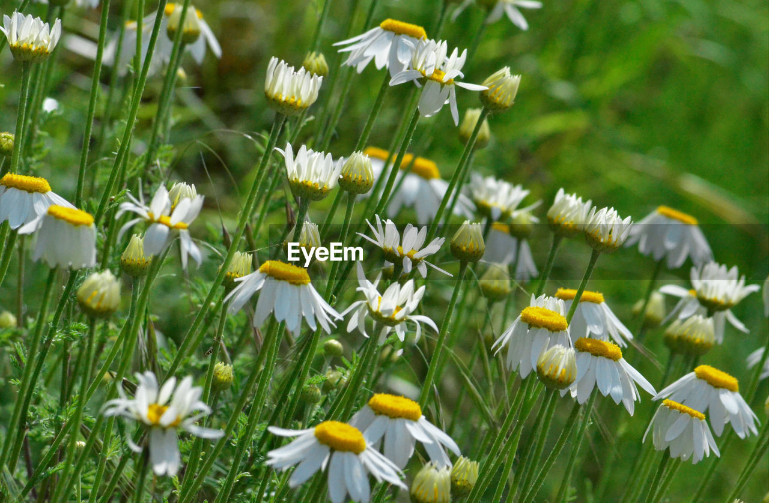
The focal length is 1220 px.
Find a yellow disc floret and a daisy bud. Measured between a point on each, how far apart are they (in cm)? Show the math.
Yellow disc floret: at (395, 406), depth ~ 35.1 cm
Daisy bud: at (99, 295), depth ~ 32.3 cm
Offset in the image plane ~ 8.6 cm
Depth offset = 35.1 - 32.3 = 2.8 cm
Distance = sqrt(offset in the image plane**2 + depth offset**2) = sqrt(8.6**2 + 2.8**2) = 9.0 cm
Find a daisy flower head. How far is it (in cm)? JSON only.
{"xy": [164, 417], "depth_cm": 29.2}
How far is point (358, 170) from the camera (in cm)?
37.6
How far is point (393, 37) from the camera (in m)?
0.459
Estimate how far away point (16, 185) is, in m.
0.365
